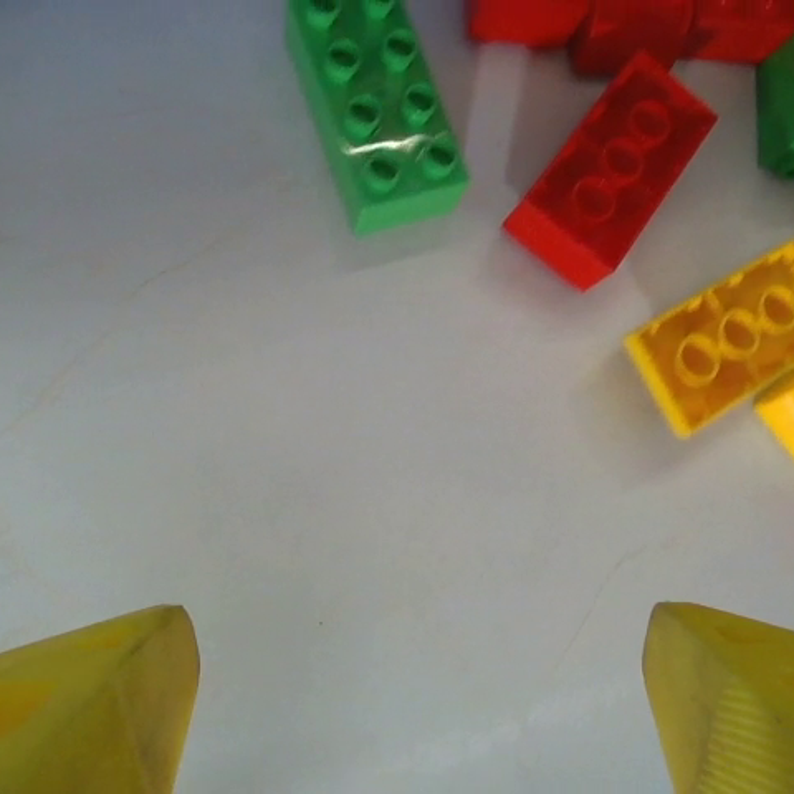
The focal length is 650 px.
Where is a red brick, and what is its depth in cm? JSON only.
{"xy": [612, 166], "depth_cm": 18.3}
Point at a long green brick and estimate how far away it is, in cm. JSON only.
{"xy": [377, 110], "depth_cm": 16.7}
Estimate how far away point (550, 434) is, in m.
0.19
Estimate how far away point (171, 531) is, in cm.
16.4
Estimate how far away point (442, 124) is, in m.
0.17
